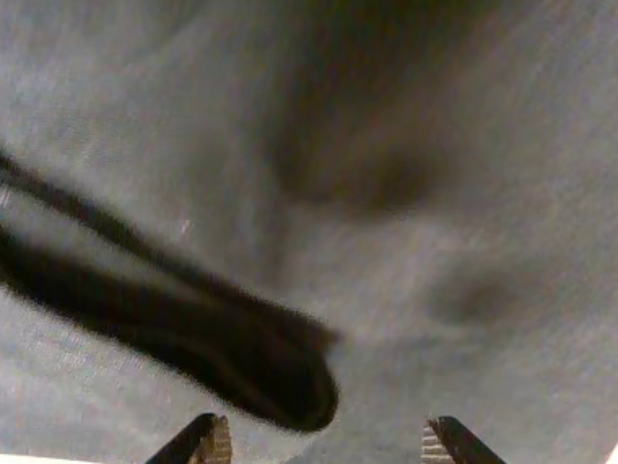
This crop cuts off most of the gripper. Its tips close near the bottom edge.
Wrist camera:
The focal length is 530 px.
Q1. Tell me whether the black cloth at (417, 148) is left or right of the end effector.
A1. right

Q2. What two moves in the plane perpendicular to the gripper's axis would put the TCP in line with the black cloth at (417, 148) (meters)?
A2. 0.021 to the right / 0.043 up

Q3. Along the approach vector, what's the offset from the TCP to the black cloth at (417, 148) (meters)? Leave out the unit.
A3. 0.045

